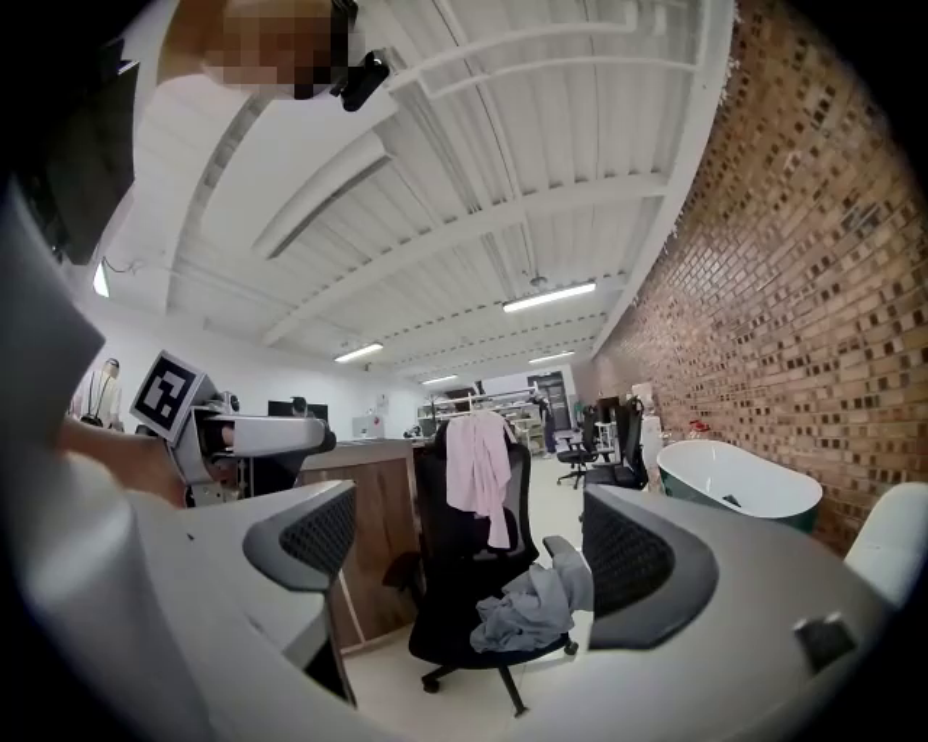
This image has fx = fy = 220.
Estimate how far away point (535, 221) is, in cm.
183.5
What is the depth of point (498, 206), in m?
1.630
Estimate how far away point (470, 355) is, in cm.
549.5
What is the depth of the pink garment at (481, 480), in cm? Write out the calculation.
Real size ≈ 26.4 cm
Endpoints: (445, 480), (508, 480)
Apparent size = 508 - 445 = 63 px
Depth = focal length * real size / apparent size = 220 * 26.4 / 63 = 92.2 cm
